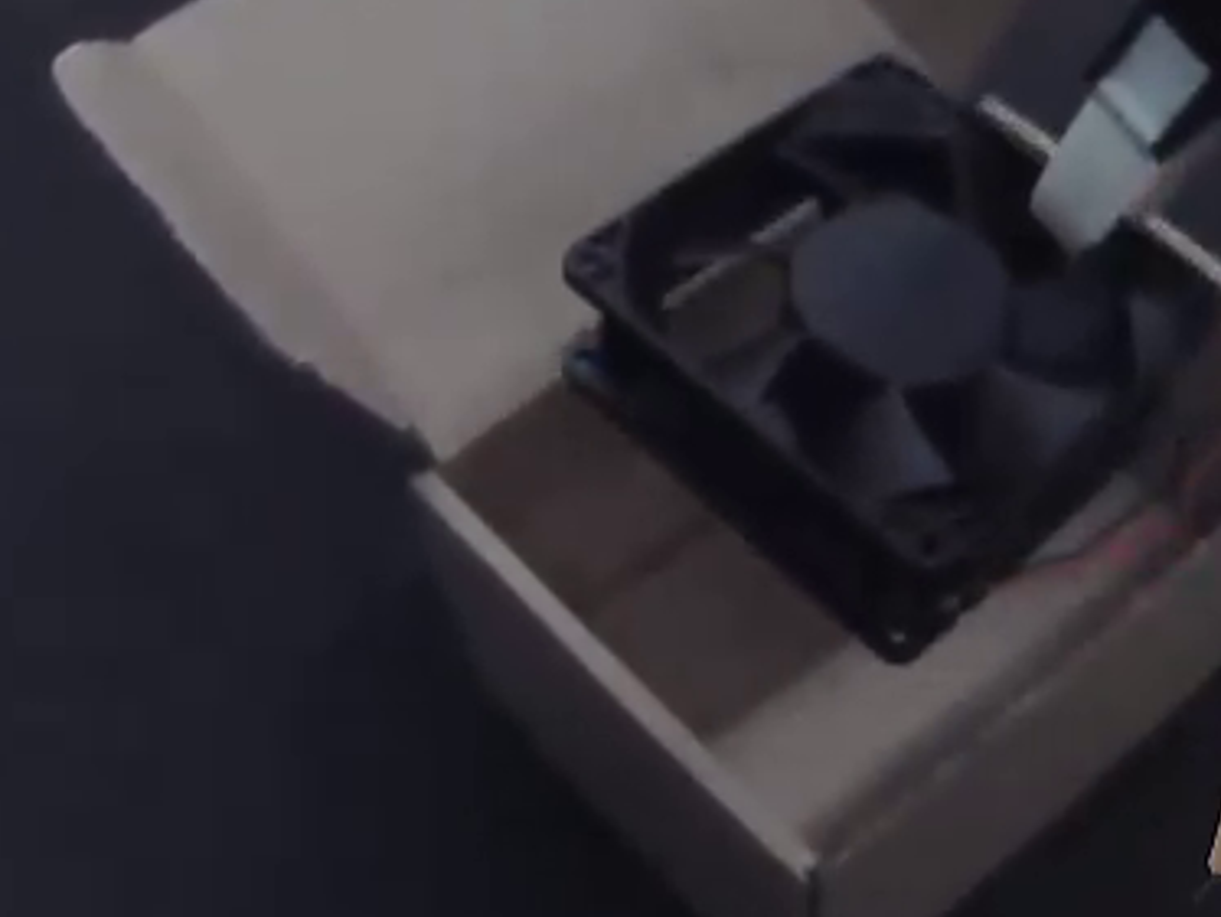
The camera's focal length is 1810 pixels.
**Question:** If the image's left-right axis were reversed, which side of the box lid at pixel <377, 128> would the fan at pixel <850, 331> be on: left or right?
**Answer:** left

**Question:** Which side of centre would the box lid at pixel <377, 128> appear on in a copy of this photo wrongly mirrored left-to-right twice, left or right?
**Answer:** left

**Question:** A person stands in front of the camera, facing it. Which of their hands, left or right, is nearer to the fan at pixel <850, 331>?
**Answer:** left

